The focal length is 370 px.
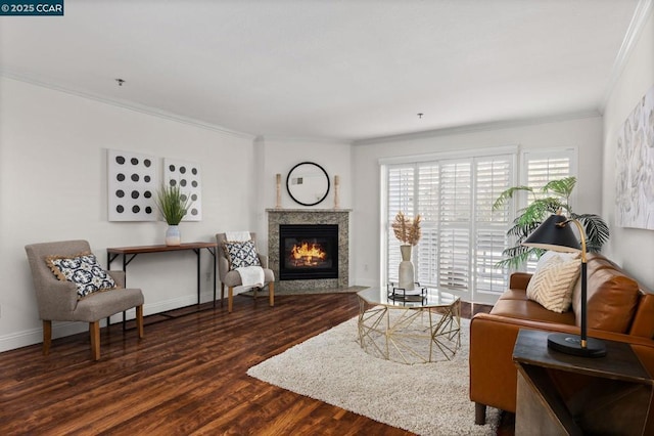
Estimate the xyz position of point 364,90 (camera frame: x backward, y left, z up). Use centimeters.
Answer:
(-372, -38, 128)

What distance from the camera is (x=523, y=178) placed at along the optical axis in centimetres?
488

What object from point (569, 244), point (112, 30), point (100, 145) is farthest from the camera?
point (100, 145)

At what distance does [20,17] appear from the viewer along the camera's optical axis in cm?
239

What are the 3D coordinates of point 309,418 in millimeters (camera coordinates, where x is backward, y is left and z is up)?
(-2236, 108, -1211)

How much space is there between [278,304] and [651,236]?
4025mm

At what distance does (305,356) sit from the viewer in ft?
10.3

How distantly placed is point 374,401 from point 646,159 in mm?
2228

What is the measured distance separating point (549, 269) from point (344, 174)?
3829 mm

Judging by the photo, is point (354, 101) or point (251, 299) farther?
point (251, 299)

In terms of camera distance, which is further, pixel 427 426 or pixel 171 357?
pixel 171 357

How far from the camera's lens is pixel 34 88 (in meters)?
3.48

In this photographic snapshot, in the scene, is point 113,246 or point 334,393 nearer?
point 334,393

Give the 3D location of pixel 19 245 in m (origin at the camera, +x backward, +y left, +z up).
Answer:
(-3.41, 2.84, -0.25)

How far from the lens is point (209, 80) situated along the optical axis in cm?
345

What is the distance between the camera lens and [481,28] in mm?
2467

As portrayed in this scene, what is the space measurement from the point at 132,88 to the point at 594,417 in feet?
14.3

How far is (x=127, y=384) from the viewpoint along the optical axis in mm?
2660

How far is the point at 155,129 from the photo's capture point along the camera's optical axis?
14.9 feet

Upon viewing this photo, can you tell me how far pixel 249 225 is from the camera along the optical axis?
19.3 feet

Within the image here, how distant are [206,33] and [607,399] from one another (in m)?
3.10

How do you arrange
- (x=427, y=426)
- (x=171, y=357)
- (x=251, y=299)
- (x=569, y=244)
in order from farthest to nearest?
(x=251, y=299), (x=171, y=357), (x=427, y=426), (x=569, y=244)

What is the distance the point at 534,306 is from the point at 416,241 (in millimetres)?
1270
